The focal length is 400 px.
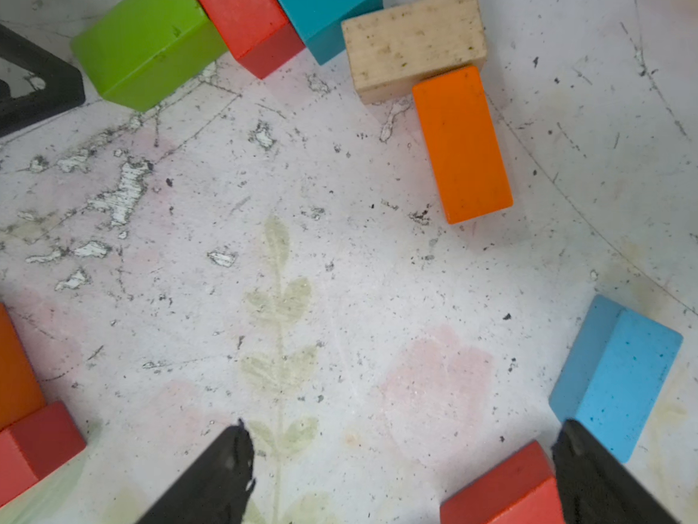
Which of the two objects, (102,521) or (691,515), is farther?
(102,521)

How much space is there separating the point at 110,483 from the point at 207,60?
217mm

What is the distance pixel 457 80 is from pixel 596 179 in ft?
0.284

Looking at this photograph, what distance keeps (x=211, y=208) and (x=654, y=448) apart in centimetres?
25.3

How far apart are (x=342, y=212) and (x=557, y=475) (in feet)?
0.471

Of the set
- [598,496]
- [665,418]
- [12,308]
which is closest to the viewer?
[598,496]

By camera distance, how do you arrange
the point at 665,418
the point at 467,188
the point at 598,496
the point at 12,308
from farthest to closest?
the point at 12,308
the point at 665,418
the point at 467,188
the point at 598,496

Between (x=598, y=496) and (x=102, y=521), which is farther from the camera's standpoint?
(x=102, y=521)

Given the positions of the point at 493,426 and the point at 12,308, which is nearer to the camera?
the point at 493,426

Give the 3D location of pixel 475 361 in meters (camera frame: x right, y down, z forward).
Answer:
(0.066, 0.047, 0.205)

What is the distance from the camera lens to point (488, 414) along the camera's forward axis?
0.679 feet

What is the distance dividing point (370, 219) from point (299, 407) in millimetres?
99

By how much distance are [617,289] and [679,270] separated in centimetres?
3.1

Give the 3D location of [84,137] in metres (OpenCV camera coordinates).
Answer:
(-0.139, -0.063, 0.229)

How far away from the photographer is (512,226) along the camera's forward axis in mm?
194

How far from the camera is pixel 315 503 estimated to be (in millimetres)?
229

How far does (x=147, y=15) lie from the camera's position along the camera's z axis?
18.4cm

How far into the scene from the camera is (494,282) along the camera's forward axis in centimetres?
19.9

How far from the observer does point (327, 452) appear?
0.736ft

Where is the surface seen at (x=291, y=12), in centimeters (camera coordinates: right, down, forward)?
(-2.4, -10.2, 17.2)

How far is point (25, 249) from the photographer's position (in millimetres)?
242

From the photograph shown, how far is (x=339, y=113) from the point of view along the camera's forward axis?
203mm

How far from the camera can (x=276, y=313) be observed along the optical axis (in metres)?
0.221
